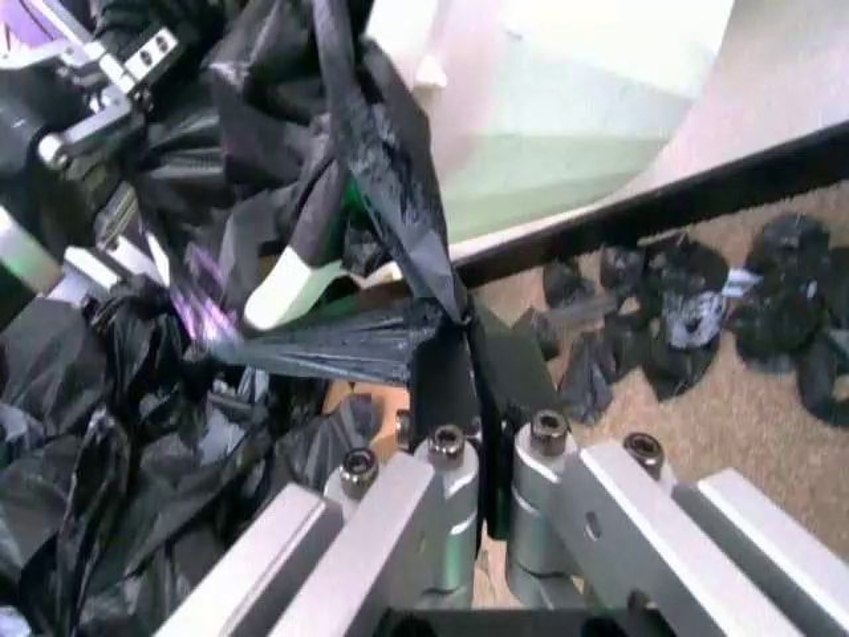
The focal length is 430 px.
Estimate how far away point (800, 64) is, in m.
0.349
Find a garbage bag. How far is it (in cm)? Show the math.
Pixel: (564, 285)
Edges: (559, 260), (573, 302)
Size in pixels = √((573 − 559)² + (302 − 260)²) = 44 px
True size ≈ 5.7 cm
Distance = focal length × true size ÷ size in pixels = 430 × 5.7 ÷ 44 = 55.7 cm
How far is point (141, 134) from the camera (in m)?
0.202
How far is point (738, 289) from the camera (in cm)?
41.6
